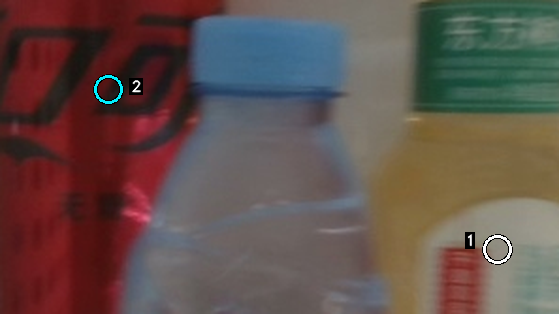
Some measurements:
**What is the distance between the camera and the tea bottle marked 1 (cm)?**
19.3

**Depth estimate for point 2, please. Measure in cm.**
21.8

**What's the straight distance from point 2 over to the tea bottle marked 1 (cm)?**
10.3

